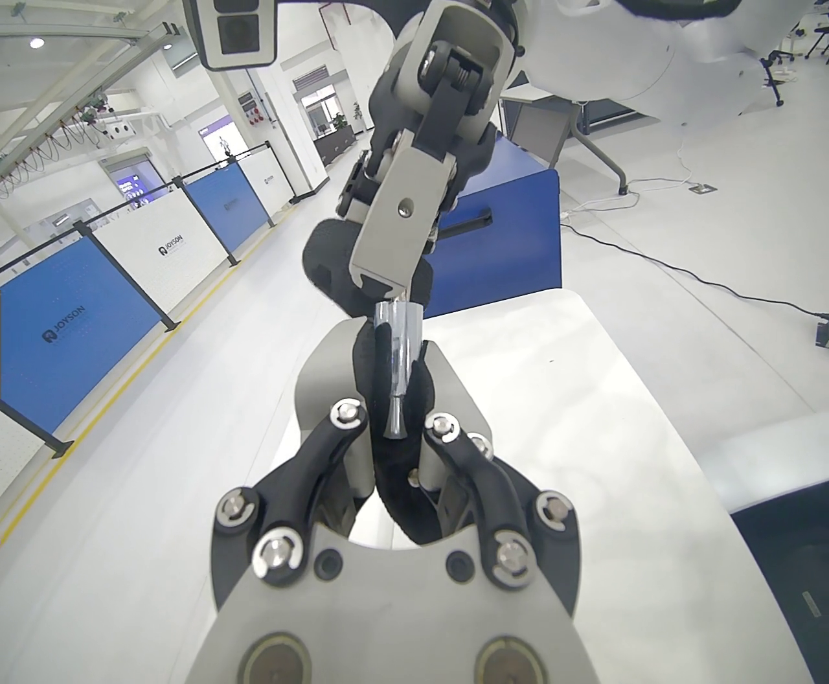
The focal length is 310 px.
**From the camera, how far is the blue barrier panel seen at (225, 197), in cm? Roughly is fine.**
418 cm

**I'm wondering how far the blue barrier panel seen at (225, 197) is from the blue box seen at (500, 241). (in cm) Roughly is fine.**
475 cm

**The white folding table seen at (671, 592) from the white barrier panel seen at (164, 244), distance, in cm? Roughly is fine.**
418 cm

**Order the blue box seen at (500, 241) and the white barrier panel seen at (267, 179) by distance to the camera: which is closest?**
the blue box

